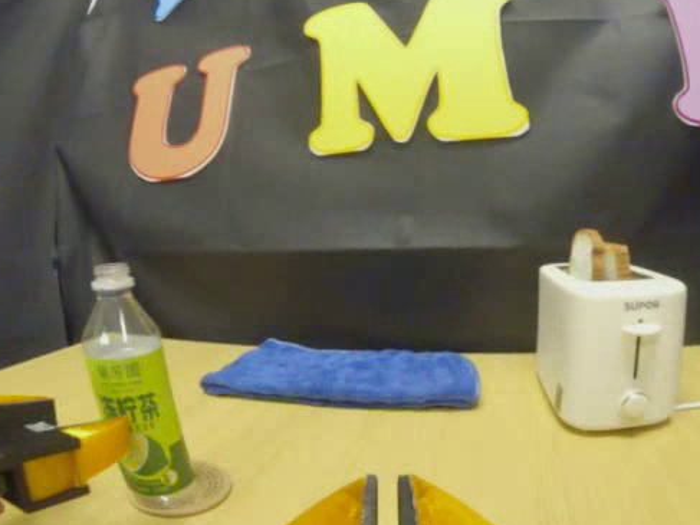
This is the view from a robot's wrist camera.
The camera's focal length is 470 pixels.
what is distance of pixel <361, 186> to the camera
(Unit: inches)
27.7

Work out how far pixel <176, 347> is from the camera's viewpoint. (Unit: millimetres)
795

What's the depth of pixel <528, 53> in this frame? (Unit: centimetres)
57.4

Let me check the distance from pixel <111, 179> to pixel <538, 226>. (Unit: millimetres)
883

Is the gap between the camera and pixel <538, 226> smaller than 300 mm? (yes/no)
no

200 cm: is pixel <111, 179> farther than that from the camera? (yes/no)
no

